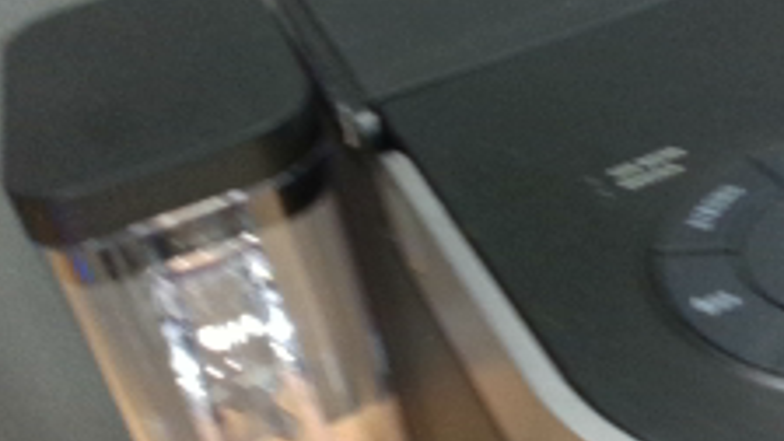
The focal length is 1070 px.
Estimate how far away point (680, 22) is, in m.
0.255
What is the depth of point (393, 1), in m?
0.297
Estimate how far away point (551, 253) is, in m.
0.193
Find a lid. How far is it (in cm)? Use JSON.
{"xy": [159, 96], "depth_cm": 27.6}
